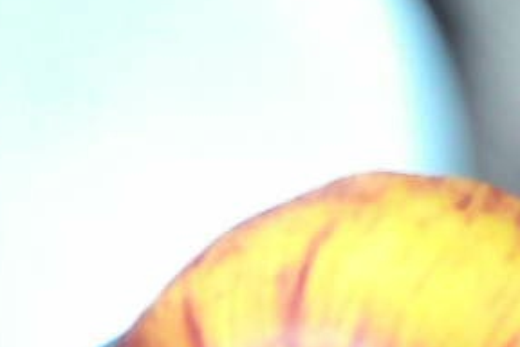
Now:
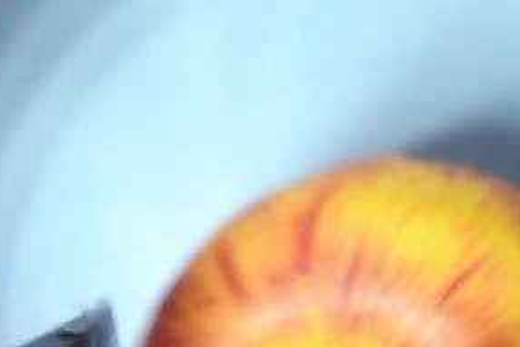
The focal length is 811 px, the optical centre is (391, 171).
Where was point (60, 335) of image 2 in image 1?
on the gripper
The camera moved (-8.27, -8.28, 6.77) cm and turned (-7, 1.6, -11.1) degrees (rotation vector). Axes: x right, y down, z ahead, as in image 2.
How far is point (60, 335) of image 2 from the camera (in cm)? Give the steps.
Match in image 1: it moves with the camera, so can't triangulate
Depth by eye ≈ 11.7 cm
